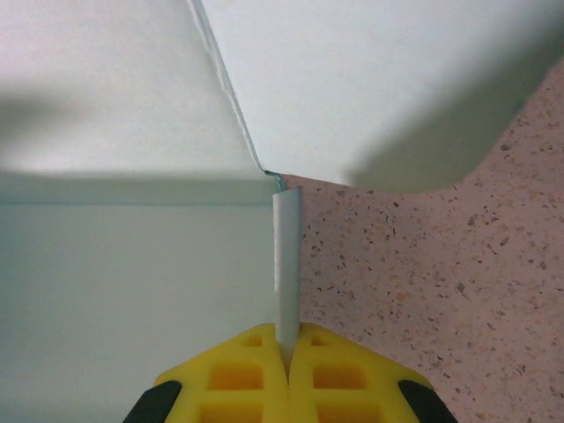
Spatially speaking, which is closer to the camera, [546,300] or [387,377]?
[387,377]

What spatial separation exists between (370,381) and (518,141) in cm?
14.4

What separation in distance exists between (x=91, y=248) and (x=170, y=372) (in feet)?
0.251

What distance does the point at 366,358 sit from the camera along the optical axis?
0.072 metres

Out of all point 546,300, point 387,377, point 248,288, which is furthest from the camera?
point 546,300

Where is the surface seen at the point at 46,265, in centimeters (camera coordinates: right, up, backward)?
(-8.8, -1.9, -12.7)

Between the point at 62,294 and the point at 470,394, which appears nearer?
the point at 62,294

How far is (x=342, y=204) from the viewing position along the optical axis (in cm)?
17.9

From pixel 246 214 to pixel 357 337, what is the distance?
96 mm

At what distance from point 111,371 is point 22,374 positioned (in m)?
0.035

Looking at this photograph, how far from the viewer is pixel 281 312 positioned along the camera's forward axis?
8.1 cm

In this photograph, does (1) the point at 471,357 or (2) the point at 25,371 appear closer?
(2) the point at 25,371

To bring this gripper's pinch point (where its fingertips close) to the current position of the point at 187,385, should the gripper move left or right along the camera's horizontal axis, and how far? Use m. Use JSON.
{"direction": "left", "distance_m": 0.019}

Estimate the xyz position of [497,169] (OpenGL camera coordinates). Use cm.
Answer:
(9.9, 2.1, -15.8)

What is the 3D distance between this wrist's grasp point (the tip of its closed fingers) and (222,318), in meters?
0.036

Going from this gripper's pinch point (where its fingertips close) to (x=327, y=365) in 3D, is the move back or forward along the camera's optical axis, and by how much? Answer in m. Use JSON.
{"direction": "back", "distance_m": 0.022}

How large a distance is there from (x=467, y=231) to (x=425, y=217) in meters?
0.020

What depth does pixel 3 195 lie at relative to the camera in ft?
0.409

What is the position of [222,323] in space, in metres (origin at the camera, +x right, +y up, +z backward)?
(-0.021, -0.038, -0.121)

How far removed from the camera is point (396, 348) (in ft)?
0.549

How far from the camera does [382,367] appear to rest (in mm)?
68

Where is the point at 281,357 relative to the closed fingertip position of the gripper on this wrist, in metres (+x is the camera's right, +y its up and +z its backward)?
(-0.002, 0.004, 0.019)

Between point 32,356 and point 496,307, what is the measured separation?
0.632ft

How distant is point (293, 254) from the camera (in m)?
0.082

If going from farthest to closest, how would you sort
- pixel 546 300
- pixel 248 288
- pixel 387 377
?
pixel 546 300
pixel 248 288
pixel 387 377

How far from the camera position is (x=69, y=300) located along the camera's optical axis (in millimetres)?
126

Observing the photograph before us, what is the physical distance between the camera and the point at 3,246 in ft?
0.418
